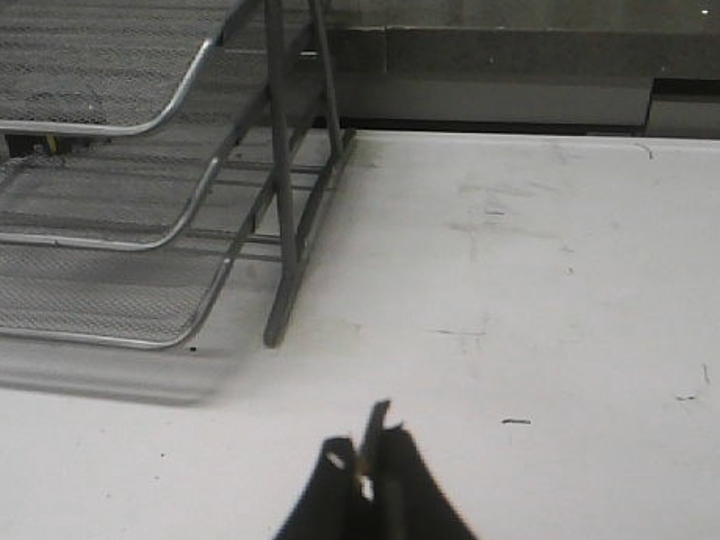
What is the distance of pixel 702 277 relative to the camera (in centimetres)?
52.0

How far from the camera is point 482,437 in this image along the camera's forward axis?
0.416 m

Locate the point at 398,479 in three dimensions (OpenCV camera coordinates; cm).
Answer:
(0.5, 2.6, 9.5)

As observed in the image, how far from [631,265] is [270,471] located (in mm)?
290

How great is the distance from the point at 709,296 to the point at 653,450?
5.76 inches

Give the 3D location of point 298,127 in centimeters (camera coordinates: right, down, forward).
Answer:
(-4.4, -10.2, 55.3)

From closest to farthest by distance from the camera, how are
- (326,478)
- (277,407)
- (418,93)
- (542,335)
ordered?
(326,478)
(277,407)
(542,335)
(418,93)

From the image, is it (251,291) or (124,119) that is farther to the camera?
(251,291)

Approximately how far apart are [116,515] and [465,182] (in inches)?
14.86

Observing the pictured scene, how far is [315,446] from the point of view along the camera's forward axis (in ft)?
1.361

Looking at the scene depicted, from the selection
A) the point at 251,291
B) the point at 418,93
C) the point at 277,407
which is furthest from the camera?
the point at 418,93

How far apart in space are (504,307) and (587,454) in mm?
126

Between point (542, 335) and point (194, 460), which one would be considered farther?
point (542, 335)

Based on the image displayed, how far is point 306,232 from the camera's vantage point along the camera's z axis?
0.543m

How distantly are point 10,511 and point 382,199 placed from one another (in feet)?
1.140

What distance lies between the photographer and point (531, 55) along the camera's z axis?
642mm

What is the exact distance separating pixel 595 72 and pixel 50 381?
47.8cm

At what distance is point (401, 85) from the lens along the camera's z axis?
2.237ft

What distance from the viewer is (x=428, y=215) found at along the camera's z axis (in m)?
0.594

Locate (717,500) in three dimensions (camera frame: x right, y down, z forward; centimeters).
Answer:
(17.5, 11.2, 37.9)

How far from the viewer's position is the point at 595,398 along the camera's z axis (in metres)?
0.436

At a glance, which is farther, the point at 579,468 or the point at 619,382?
the point at 619,382

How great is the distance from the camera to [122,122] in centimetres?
37.7
